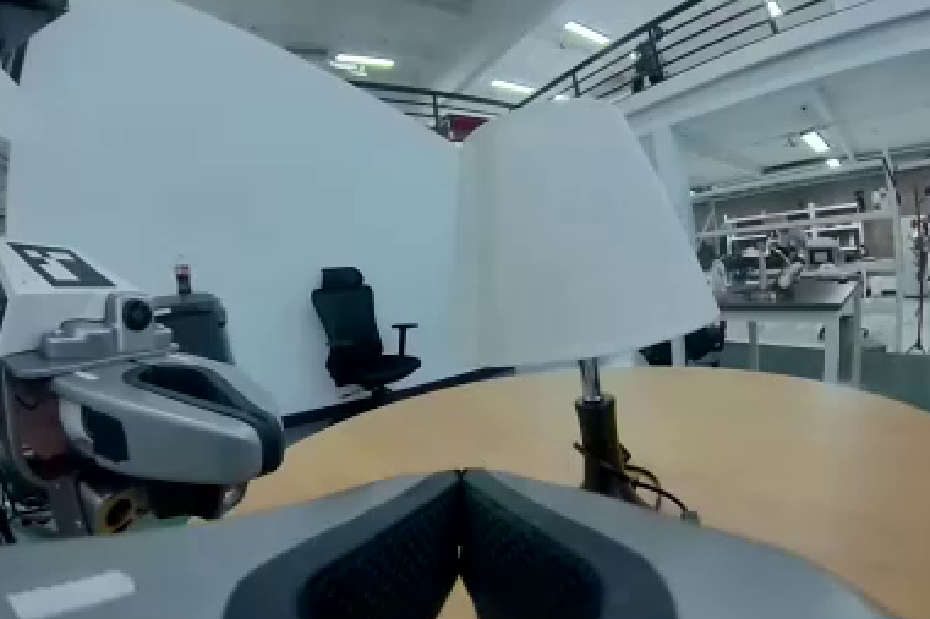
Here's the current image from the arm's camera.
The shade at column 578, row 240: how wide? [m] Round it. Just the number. 0.13
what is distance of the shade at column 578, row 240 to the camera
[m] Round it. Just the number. 0.19
